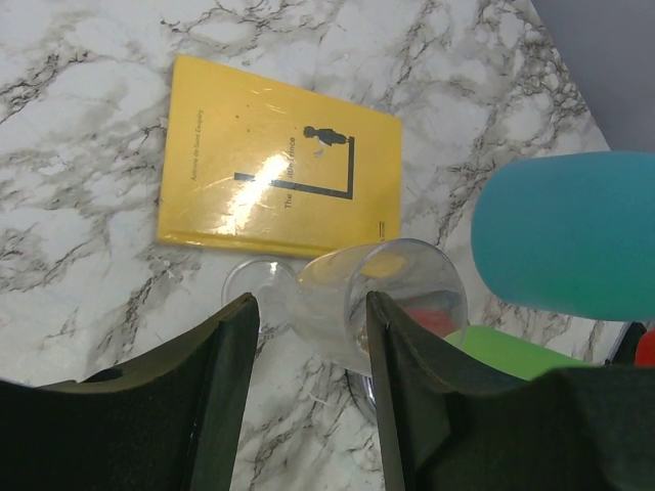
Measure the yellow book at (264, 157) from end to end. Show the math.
True size ≈ 21.3 cm
Opposite edges: (166, 147), (399, 172)
Size in the image = √((399 - 166)² + (172 - 147)²) = 234 px
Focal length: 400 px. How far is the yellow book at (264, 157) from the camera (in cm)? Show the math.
Distance from the camera = focal length · true size / size in the image = 400 · 21.3 / 234 = 36.4 cm
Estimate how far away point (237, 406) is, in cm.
11.6
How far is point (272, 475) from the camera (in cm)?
32.8
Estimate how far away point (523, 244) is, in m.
0.192
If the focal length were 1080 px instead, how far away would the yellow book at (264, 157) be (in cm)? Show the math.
Distance from the camera = focal length · true size / size in the image = 1080 · 21.3 / 234 = 98.3 cm
